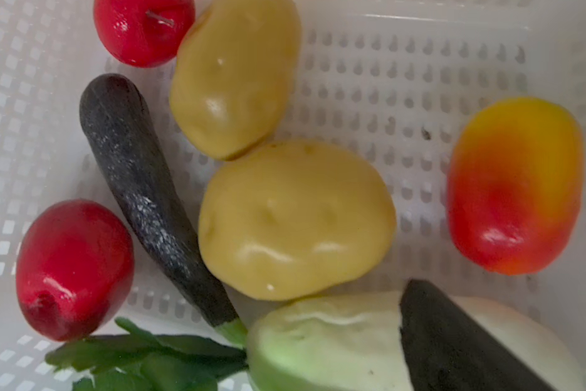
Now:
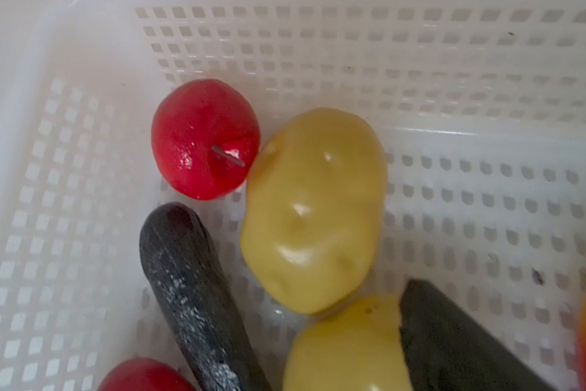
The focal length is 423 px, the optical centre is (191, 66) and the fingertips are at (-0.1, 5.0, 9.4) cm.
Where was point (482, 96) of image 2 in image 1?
out of view
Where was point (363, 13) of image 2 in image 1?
out of view
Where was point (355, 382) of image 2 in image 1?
[255, 197]
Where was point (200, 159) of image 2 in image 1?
[136, 22]
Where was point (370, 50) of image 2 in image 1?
out of view
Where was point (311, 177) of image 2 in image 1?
[234, 34]
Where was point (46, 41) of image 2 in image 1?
out of view
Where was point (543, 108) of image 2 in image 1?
out of view
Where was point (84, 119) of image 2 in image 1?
out of view
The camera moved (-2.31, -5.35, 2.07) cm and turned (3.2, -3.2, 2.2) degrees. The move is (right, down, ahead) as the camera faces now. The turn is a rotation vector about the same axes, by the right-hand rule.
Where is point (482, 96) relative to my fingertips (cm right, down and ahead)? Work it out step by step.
Match in image 1: out of view, so can't triangulate
Depth by eye ≈ 21.4 cm
Right of the camera = (x − centre x) × depth / focal length = (482 − 191) × 21.4 / 423 = 14.7 cm
Down from the camera = (y − centre y) × depth / focal length = (96 − 66) × 21.4 / 423 = 1.5 cm
From the fingertips = (right, down, depth) − fingertips = (14.7, 1.5, 21.4) − (-0.1, 5.0, 9.4) = (14.8, -3.5, 12.0) cm
Between the fingers? no
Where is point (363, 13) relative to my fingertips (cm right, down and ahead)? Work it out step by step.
Match in image 1: out of view, so can't triangulate
Depth by eye ≈ 18.9 cm
Right of the camera ≈ 7.6 cm
Down from the camera ≈ -2.2 cm
From the fingertips = (right, down, depth) − fingertips = (7.6, -2.2, 18.9) − (-0.1, 5.0, 9.4) = (7.7, -7.2, 9.5) cm
Between the fingers? no
